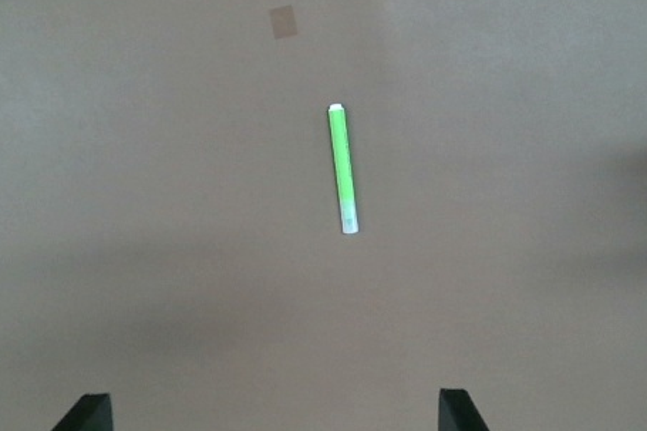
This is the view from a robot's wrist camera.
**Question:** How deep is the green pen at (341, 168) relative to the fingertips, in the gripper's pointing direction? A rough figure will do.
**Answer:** 0.41 meters

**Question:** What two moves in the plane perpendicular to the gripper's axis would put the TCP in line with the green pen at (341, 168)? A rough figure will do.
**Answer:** right by 0.04 meters / up by 0.05 meters

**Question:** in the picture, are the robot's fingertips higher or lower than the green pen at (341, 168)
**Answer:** lower

